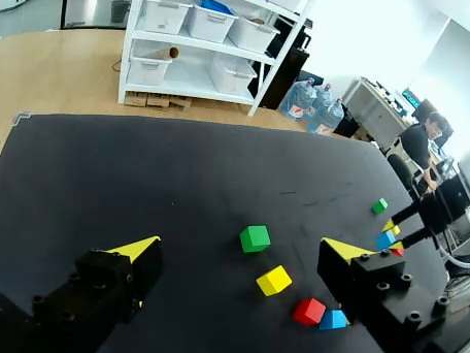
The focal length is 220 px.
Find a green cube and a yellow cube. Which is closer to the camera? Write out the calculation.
Green cube: at (254, 236), depth ~ 28.6 cm
Yellow cube: at (274, 281), depth ~ 24.9 cm
Comparison: 24.9 < 28.6
Answer: yellow cube
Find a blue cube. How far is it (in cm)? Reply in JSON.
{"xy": [334, 319], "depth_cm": 23.1}
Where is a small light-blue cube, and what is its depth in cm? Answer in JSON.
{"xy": [387, 238], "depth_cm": 33.2}
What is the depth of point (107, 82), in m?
1.475
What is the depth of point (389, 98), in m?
2.102
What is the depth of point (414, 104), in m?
2.308
